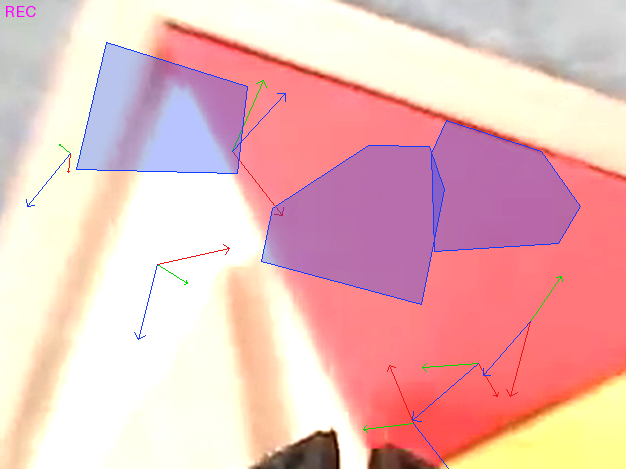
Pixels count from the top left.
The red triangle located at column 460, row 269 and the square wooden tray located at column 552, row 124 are 23 millimetres apart.
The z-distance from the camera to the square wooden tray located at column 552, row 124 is 139 millimetres.
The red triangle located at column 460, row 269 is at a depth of 138 millimetres.
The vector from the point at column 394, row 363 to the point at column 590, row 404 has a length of 27 millimetres.
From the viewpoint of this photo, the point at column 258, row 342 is 145 millimetres away.
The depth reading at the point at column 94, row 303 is 145 millimetres.
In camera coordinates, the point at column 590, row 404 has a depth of 135 millimetres.
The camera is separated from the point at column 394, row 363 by 138 millimetres.
